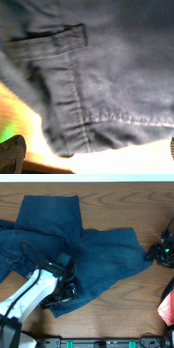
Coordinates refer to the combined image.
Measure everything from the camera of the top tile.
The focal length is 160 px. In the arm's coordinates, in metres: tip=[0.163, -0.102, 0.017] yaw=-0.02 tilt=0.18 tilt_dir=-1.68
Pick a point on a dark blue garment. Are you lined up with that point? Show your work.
Dark blue garment: at (135, 63)
Going straight down, the gripper lands at: (97, 110)
Error right in the picture ≈ 0.022 m
Error up in the picture ≈ 0.039 m
Picture right, in the arm's axes = (cos(yaw), sin(yaw)) = (cos(-0.02), sin(-0.02)) = (1.000, -0.020)
Picture up, in the arm's axes = (-sin(yaw), cos(yaw)) = (0.020, 1.000)
Move = error right × picture right + error up × picture up = 0.022 × (1.000, -0.020) + 0.039 × (0.020, 1.000) = (0.023, 0.039) m
Goal = tip + move = (0.163, -0.102) + (0.023, 0.039) = (0.186, -0.063) m
Distance to move = √(0.023² + 0.039²) = 0.045 m
Lined up (within 0.02 m)? 0.045 ≥ 0.02, so no
